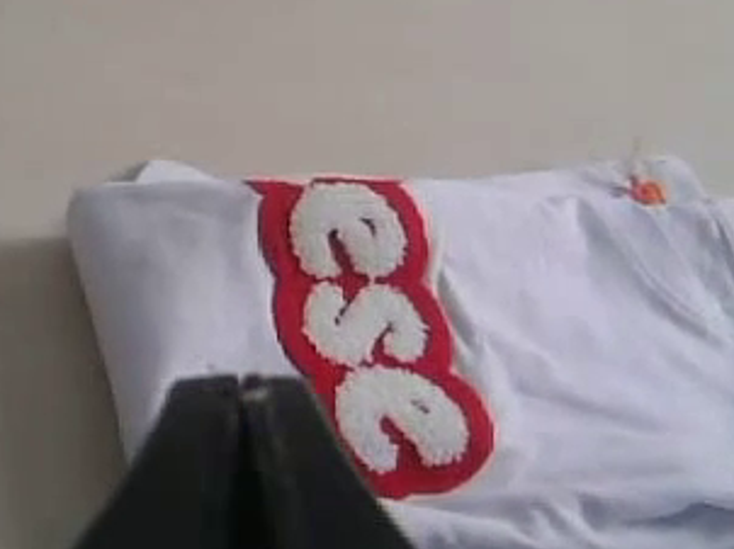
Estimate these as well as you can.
The true length of the red logo, not its pixel size, is 11.8 cm.
